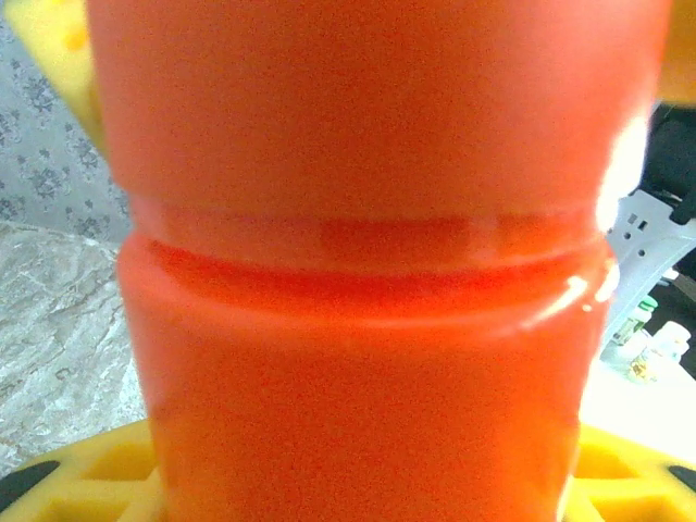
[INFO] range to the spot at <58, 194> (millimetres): 627
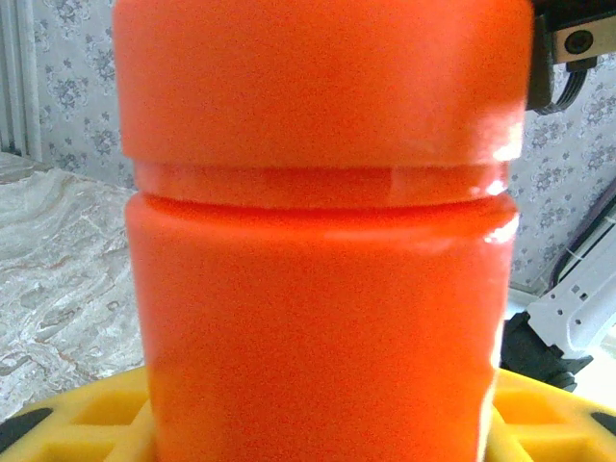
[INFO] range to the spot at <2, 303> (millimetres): 385
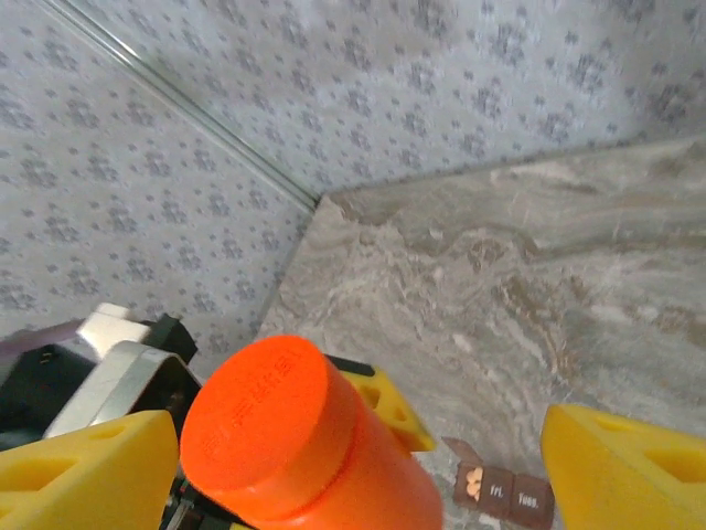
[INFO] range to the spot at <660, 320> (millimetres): 376
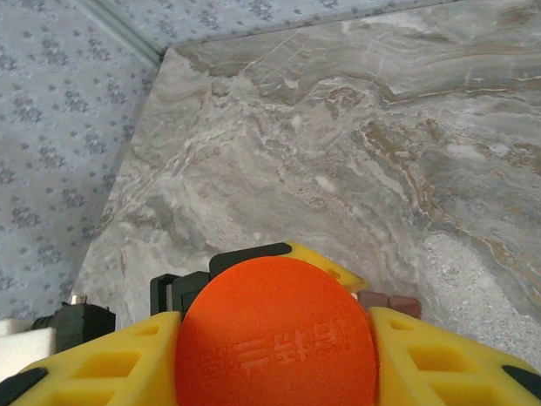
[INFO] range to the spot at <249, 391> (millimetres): 78
